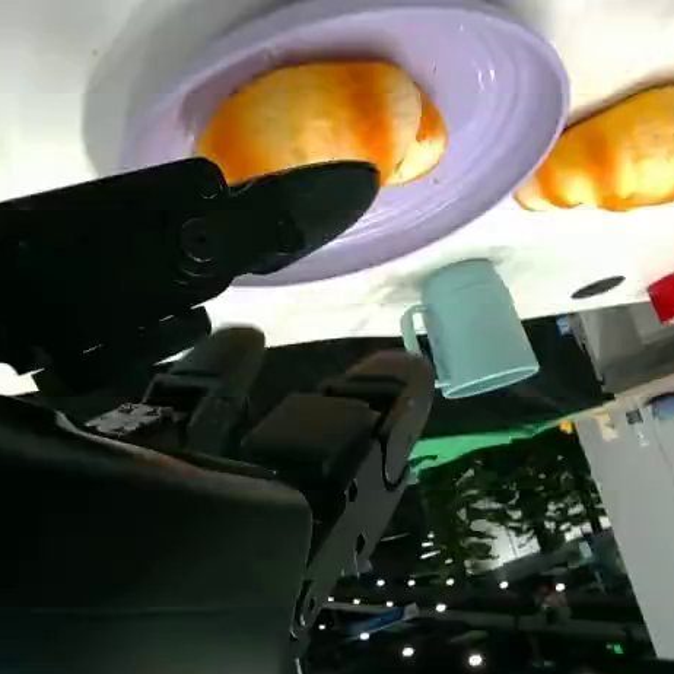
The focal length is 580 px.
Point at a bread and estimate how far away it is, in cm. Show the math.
Location: (645, 152)
Endpoints: (601, 113), (646, 204)
Size in the image = √((646 − 601)² + (204 − 113)²) = 102 px
True size ≈ 5.3 cm
Distance = focal length × true size / size in the image = 580 × 5.3 / 102 = 30.1 cm
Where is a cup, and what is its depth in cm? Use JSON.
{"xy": [483, 353], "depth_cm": 42.7}
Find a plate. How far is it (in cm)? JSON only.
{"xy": [492, 76], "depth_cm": 23.2}
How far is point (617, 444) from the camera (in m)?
2.48
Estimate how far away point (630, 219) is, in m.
0.46
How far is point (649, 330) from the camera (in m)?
2.02
